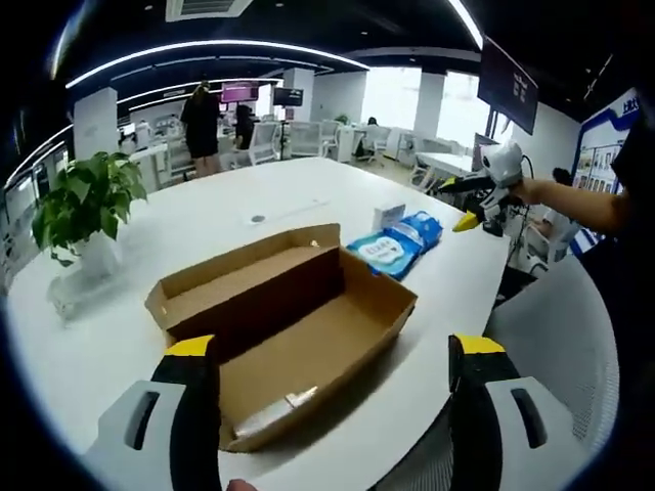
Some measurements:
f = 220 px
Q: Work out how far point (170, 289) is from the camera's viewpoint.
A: Roughly 295 millimetres from the viewpoint.
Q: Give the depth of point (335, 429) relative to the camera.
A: Around 189 millimetres.
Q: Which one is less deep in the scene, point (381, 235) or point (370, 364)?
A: Looks like point (370, 364).
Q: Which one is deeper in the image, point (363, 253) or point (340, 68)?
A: point (340, 68)
